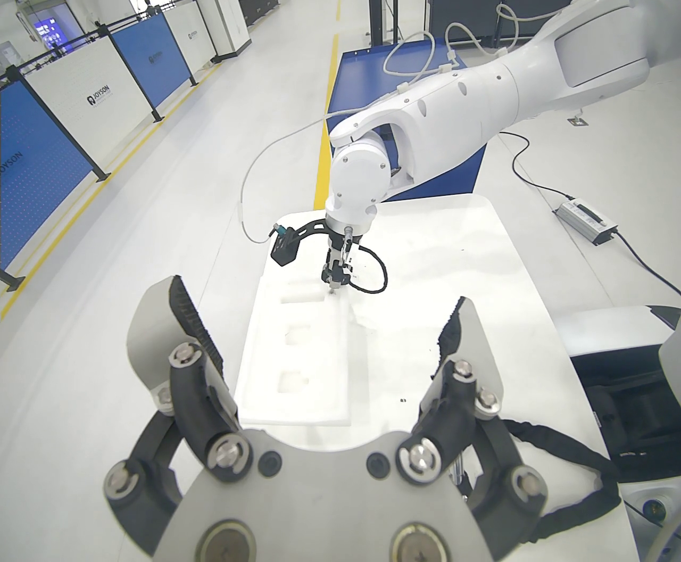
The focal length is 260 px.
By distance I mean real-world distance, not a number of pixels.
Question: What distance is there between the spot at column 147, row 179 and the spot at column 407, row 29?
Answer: Approximately 400.5cm.

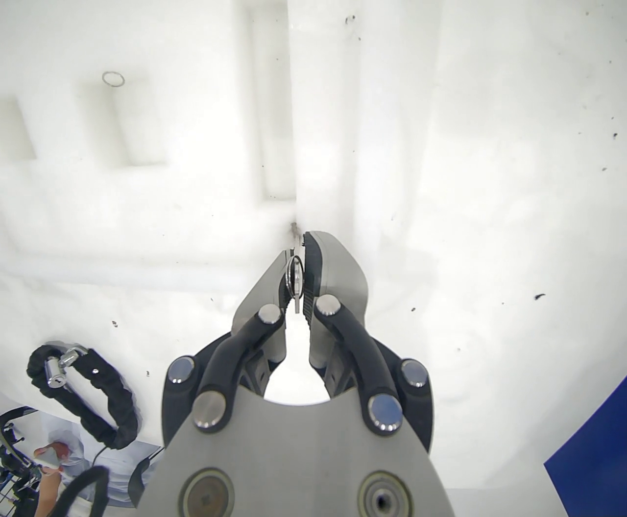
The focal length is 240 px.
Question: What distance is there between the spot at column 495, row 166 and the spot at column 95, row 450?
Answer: Approximately 102.3cm.

